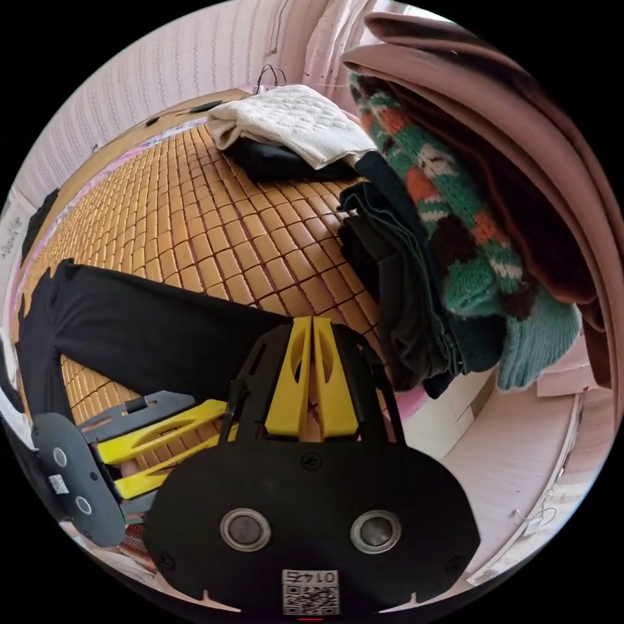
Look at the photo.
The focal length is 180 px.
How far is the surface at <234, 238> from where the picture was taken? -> I'd say 20.4 cm.
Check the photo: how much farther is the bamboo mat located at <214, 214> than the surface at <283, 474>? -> 17.2 cm.
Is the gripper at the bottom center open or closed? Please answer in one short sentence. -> The gripper looks closed.
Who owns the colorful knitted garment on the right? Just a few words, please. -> Can't tell from the photo
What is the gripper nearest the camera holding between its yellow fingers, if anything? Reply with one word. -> Nothing
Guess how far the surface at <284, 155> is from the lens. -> That's 19.3 cm.
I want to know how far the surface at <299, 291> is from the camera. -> Approximately 19.7 cm.
